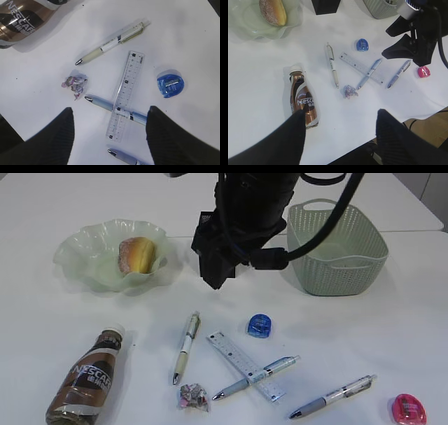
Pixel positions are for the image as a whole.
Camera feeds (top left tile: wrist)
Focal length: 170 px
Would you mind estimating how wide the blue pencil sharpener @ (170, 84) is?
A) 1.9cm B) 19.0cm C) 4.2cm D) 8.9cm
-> C
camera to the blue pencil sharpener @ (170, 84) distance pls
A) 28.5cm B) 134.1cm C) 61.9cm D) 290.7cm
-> A
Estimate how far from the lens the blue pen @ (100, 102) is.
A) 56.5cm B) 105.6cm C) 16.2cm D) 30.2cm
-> D
